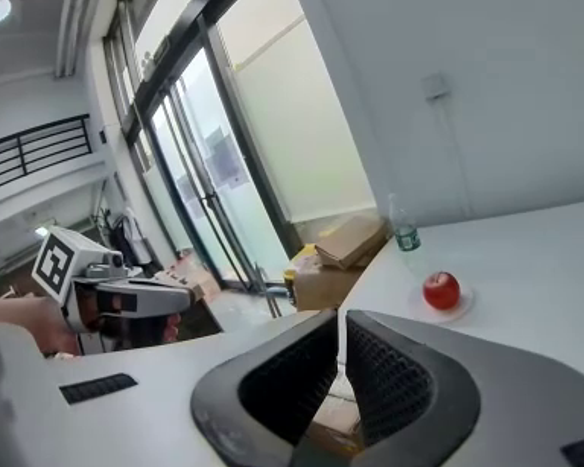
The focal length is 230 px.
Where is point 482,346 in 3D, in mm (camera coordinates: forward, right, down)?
(59, 62, 42)

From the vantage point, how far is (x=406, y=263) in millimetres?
602

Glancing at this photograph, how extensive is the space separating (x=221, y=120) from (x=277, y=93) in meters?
0.623

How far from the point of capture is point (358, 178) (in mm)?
1211

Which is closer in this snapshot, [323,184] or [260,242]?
[323,184]

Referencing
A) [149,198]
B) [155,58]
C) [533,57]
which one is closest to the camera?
[533,57]

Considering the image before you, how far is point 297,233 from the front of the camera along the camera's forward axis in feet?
5.955

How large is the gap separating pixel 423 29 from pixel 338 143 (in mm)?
730

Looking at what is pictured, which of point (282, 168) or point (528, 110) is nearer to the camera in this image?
point (528, 110)

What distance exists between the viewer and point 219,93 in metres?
1.503

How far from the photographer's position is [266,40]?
116.2cm

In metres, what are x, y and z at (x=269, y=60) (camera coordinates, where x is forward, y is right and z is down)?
(1.202, -0.182, -1.051)

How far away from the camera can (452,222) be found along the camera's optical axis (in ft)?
2.464

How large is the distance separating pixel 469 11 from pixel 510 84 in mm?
276

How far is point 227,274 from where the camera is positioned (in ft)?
9.395

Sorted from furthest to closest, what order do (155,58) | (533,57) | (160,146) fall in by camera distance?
(160,146)
(155,58)
(533,57)

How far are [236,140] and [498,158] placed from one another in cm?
160.0

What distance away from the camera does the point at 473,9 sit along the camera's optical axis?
360 millimetres

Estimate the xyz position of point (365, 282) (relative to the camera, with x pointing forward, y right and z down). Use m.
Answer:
(0.660, 0.213, 0.149)

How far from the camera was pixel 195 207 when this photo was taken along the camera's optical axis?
8.421 feet

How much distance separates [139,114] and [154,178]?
2.891ft

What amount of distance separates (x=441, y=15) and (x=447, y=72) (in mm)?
196
